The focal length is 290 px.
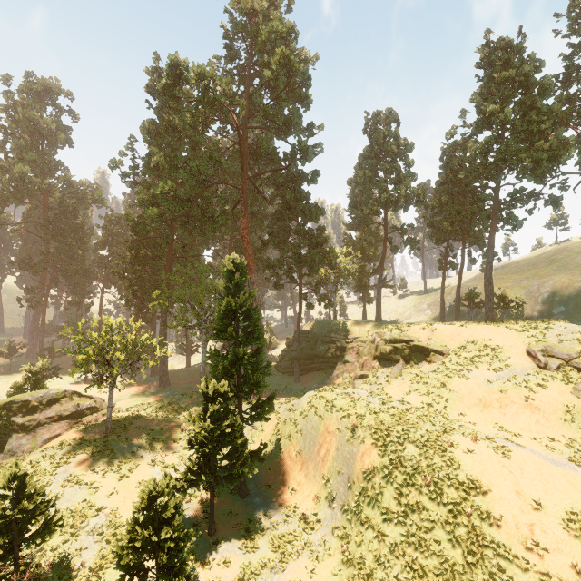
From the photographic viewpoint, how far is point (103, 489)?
19.2 metres

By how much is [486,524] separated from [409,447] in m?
4.41

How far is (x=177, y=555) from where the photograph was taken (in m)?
12.3

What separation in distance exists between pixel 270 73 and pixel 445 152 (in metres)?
24.2

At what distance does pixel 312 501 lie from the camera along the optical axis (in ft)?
60.6

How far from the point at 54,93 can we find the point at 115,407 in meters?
61.9

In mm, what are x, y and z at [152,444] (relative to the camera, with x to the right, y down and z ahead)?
(-11636, 13019, 24578)

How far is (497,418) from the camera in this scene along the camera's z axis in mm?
20812

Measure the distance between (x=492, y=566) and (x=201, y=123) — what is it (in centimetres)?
4331

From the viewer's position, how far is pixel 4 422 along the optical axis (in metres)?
24.6

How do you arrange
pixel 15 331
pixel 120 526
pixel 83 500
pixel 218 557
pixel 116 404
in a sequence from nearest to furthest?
pixel 218 557 < pixel 120 526 < pixel 83 500 < pixel 116 404 < pixel 15 331

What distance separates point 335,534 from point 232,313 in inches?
563

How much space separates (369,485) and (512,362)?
16417mm

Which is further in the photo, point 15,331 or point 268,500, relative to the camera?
point 15,331

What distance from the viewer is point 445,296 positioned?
2133 inches

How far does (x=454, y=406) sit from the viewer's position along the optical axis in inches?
885

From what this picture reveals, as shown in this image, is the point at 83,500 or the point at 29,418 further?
the point at 29,418

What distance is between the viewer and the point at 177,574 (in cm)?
1131

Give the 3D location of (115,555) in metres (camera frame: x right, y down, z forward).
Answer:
(-6.66, 10.08, 11.07)

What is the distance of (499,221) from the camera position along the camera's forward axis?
34.5 m

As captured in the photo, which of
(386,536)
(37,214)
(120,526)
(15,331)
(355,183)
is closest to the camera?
(386,536)

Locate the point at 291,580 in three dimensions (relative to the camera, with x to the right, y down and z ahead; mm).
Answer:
(65, 13900, 13922)

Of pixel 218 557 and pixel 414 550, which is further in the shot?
pixel 218 557
